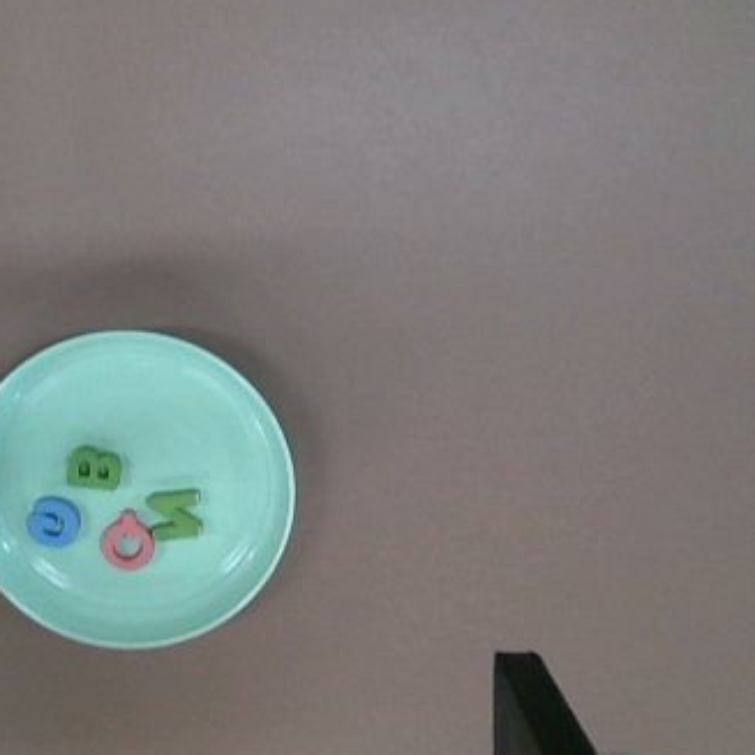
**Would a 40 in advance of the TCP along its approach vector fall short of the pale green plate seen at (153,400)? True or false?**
False.

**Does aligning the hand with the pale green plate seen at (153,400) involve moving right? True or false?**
False.

